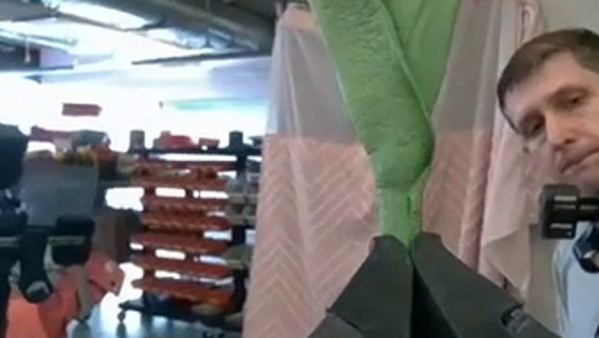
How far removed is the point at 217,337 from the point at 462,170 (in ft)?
7.463

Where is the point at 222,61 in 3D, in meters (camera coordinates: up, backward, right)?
(0.984, -5.415, -0.687)

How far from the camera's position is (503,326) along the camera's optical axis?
0.068m

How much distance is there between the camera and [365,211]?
6.235ft

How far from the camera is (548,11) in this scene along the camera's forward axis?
165.8cm

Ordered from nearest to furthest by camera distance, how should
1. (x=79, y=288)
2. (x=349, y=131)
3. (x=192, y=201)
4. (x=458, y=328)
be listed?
(x=458, y=328), (x=349, y=131), (x=79, y=288), (x=192, y=201)

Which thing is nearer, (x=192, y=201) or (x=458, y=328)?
(x=458, y=328)

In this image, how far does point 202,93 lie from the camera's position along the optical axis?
5.237 m

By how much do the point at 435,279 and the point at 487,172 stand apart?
1.717 m

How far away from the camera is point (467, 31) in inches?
69.33

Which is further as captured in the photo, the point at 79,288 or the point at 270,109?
the point at 79,288

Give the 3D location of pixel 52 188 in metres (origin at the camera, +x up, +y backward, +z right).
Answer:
(-0.113, -3.420, -1.389)

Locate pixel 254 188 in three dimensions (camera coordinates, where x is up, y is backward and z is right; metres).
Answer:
(-0.121, -3.595, -0.262)

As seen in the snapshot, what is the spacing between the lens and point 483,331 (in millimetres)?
67

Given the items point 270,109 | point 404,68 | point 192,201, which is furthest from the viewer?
point 192,201

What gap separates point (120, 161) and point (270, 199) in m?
1.882

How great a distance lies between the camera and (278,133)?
2.147m

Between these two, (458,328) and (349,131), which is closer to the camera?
(458,328)

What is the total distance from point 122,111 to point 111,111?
8.7cm

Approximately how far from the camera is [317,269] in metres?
2.027

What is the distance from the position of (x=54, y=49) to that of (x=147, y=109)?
1.239 m

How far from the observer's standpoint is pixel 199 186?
368.0 centimetres

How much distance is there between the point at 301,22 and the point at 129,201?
216.4cm
